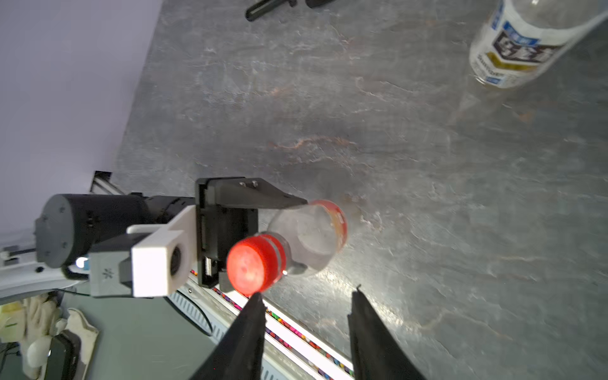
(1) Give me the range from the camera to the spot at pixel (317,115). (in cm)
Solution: 37.7 cm
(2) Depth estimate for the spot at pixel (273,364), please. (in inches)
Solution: 14.8 in
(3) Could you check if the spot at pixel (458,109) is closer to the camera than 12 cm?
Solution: No
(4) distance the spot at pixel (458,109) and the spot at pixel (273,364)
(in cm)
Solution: 48.8 cm
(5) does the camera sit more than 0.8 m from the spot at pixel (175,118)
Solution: No
